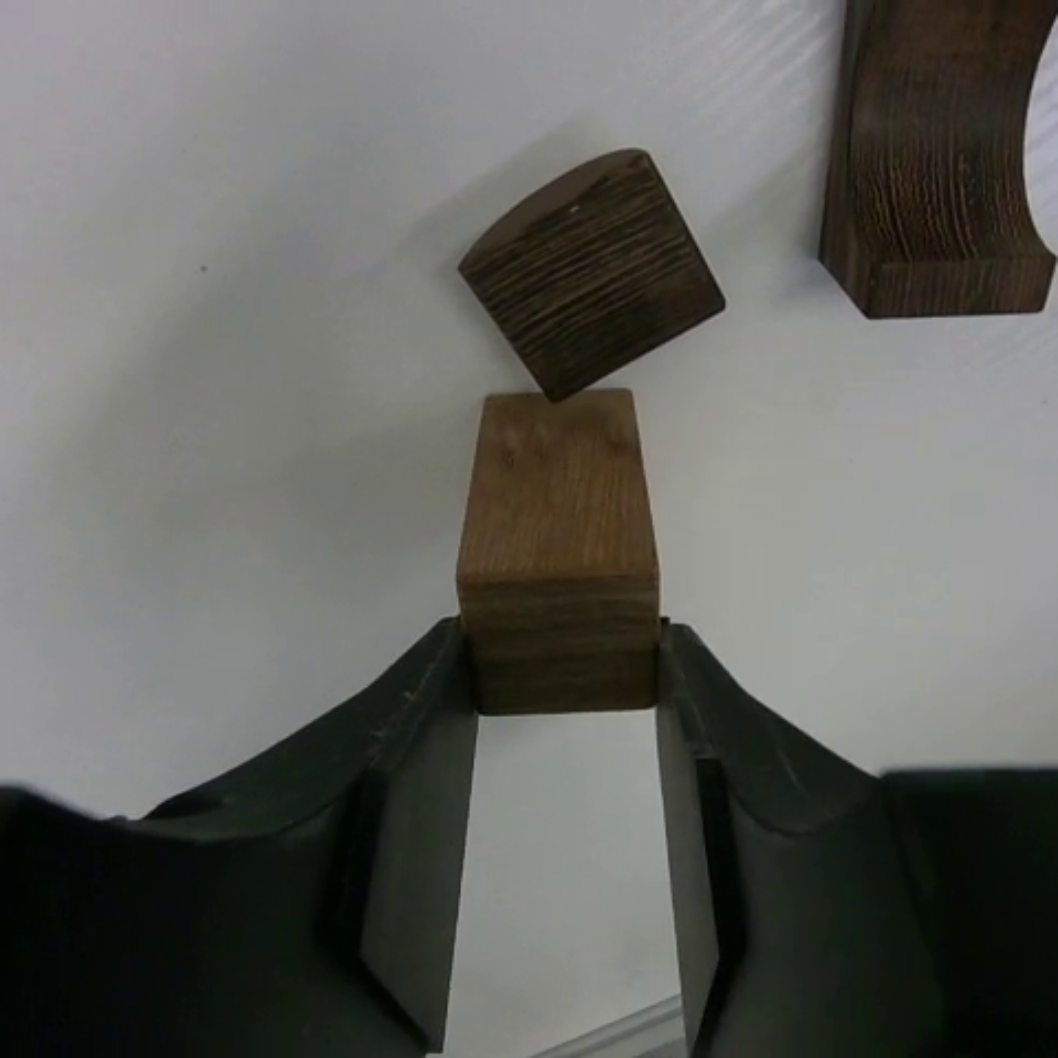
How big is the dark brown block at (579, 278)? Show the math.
True size ≈ 3.5 cm
Edge pixels: (498, 325), (682, 220)
Apparent size = sqrt((682 - 498)^2 + (325 - 220)^2) = 212 px
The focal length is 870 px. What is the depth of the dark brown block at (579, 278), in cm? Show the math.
Depth = focal length * true size / apparent size = 870 * 3.5 / 212 = 14.4 cm
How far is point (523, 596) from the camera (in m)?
0.13
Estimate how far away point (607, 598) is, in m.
0.13
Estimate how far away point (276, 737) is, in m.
0.22
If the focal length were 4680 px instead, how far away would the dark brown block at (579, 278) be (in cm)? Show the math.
Depth = focal length * true size / apparent size = 4680 * 3.5 / 212 = 77.3 cm
